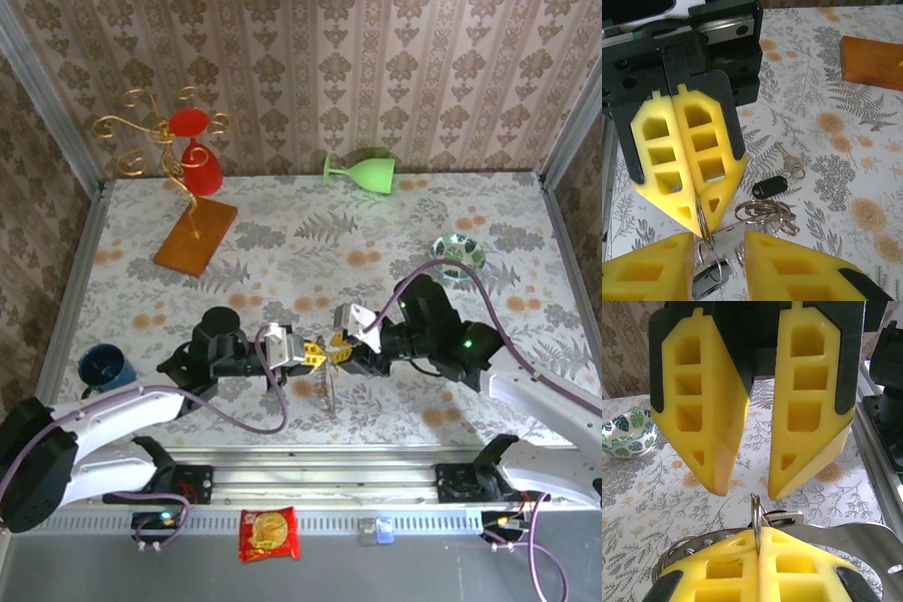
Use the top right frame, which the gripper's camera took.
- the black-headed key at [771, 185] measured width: 0.9 inches
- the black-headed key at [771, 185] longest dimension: 1.9 inches
